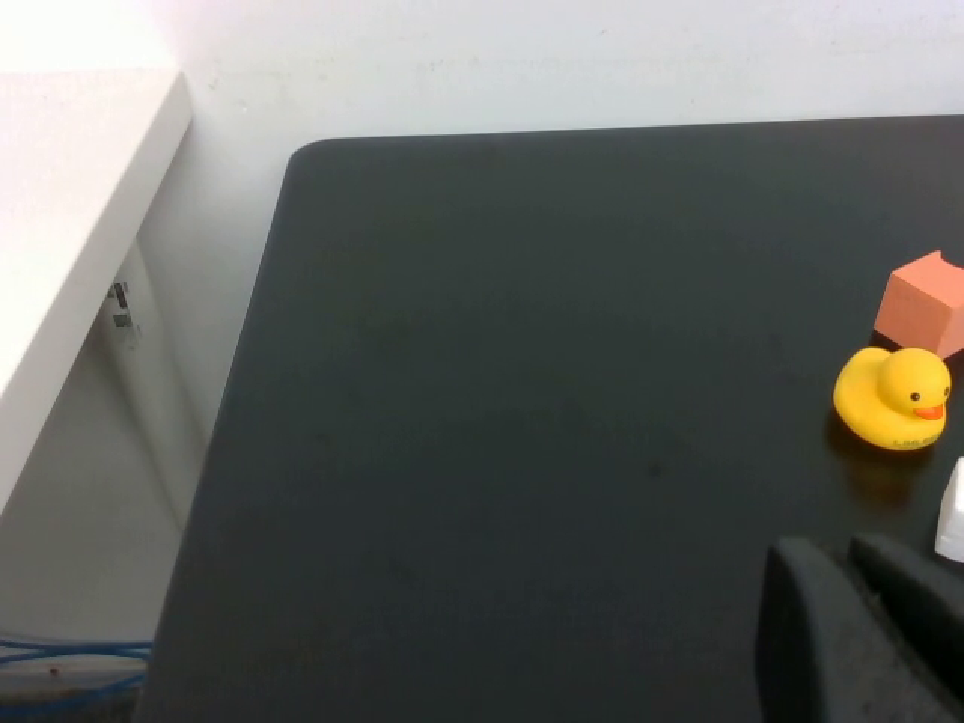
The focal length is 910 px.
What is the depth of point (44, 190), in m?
0.539
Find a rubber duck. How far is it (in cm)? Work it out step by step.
Position in the image: (896, 398)
Edge pixels: (891, 353), (891, 449)
Apparent size = 449 − 353 = 96 px
Physical size ≈ 4.3 cm
Distance = focal length × physical size ÷ apparent size = 910 × 4.3 ÷ 96 = 40.8 cm
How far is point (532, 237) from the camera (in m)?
0.563
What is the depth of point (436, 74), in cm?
64.5
